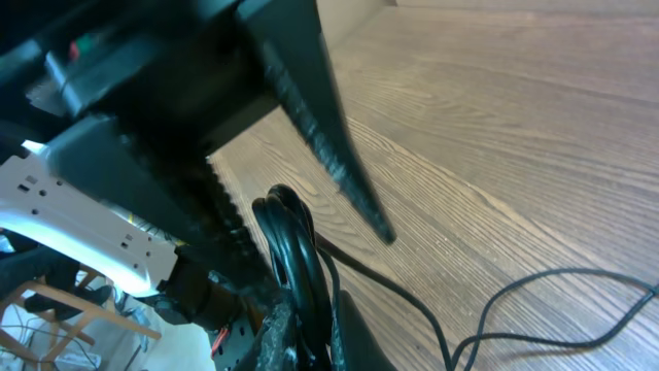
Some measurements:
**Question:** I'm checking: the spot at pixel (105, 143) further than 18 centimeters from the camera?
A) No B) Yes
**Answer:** A

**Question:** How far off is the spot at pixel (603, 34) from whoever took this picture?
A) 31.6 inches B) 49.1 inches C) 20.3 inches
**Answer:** C

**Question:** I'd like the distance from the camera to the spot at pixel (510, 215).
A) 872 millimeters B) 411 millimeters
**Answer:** B

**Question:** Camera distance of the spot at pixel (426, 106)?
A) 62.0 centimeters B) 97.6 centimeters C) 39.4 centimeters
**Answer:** A

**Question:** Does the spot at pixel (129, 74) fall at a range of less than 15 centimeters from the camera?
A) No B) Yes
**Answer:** B

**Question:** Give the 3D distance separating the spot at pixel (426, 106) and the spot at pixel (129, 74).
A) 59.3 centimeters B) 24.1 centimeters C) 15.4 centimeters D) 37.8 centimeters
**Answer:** A

